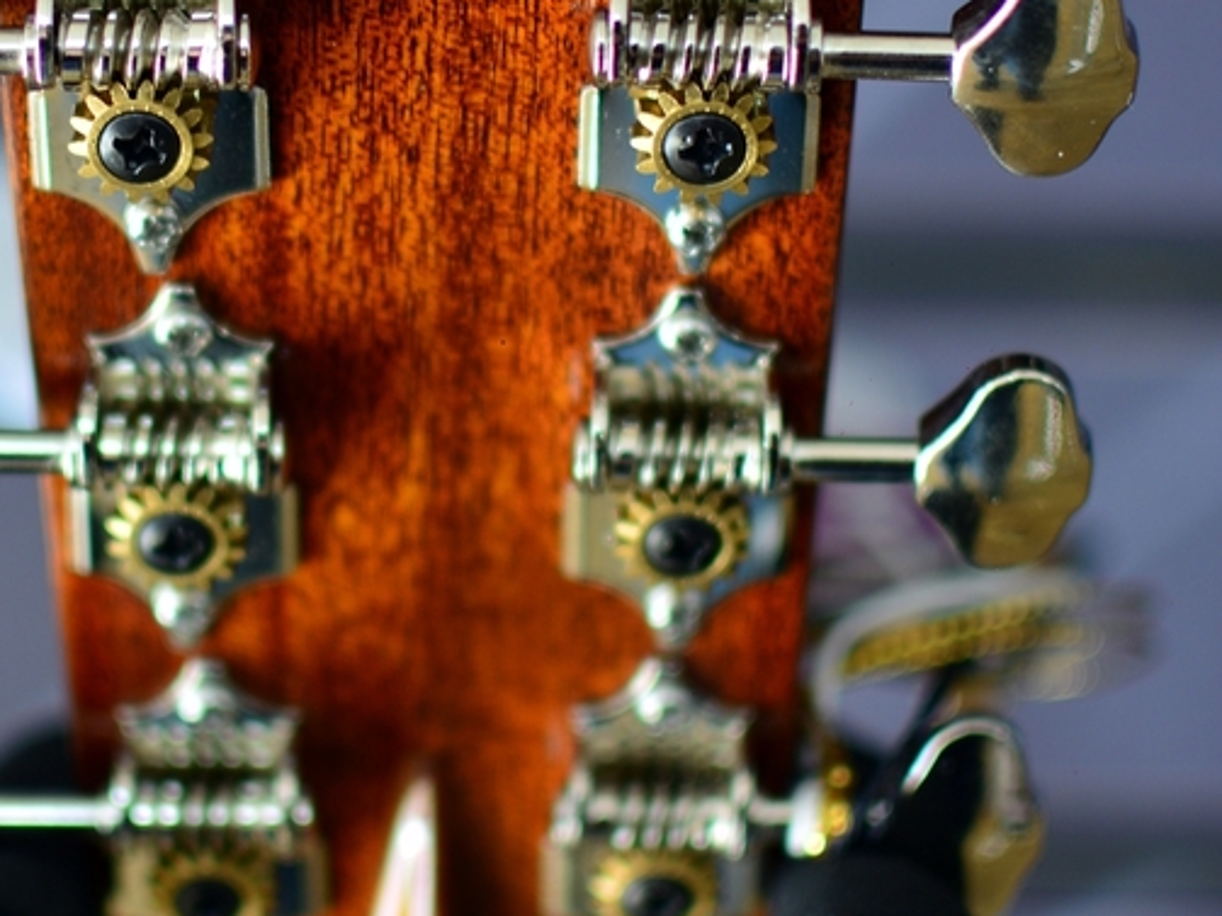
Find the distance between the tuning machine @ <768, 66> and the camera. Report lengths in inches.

10.8

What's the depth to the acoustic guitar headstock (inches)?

11.9

